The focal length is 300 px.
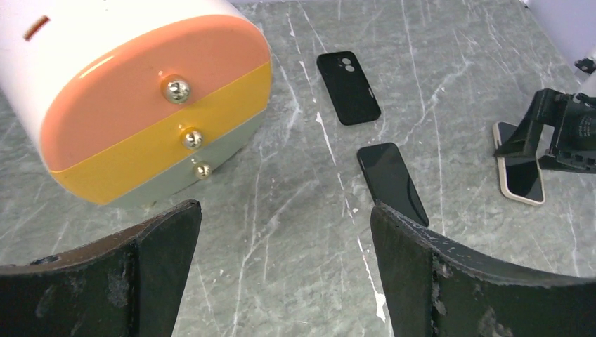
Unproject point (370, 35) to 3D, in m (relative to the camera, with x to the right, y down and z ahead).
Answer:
(0.146, -0.271, 0.607)

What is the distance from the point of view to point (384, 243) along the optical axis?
0.125 m

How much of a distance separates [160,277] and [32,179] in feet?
1.381

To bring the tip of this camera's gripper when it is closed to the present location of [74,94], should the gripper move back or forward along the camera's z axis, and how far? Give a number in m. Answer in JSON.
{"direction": "forward", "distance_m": 0.048}

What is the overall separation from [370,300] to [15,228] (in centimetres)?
45.7

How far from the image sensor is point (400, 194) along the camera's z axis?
0.466 meters

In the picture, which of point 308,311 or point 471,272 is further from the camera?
point 308,311

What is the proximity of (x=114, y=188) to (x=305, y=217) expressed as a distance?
0.240 m

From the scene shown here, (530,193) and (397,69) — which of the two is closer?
(530,193)

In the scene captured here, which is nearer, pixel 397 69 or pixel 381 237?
pixel 381 237

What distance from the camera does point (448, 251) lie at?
0.085 meters

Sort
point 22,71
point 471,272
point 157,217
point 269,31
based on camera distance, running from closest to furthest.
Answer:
1. point 471,272
2. point 157,217
3. point 22,71
4. point 269,31

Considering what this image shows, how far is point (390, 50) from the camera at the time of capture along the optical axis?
599 millimetres

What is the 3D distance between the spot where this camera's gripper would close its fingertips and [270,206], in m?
0.287

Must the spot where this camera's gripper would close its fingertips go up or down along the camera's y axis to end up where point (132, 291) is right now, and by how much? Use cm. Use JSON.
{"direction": "down", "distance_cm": 1.8}

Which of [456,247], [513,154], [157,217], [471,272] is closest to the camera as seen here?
[471,272]

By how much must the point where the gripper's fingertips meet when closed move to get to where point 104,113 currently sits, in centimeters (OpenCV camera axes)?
(-13.6, -6.0, 7.3)

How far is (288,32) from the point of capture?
0.576 m

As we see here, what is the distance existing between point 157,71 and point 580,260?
2.095 ft

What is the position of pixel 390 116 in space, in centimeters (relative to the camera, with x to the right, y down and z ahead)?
(16.3, -9.5, 53.1)

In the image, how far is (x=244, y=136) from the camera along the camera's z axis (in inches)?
15.86

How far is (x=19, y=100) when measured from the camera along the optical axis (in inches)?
8.63

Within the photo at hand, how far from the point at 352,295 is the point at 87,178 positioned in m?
0.330

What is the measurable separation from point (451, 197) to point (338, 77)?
27.9cm

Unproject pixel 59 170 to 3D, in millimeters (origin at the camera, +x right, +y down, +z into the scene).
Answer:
(-186, 0, 234)

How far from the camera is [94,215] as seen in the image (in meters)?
0.391

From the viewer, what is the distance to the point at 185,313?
14.25 inches
